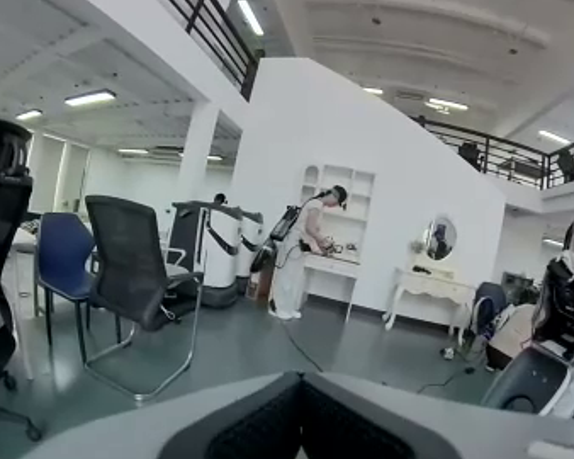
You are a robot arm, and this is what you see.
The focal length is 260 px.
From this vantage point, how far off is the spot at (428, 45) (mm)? about 5187 millimetres
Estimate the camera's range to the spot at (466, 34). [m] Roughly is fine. about 4.37 metres
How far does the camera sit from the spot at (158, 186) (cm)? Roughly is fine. about 620 centimetres
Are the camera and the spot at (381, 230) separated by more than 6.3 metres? no
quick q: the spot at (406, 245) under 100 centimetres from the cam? no
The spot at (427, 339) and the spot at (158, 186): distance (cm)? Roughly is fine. about 655 centimetres
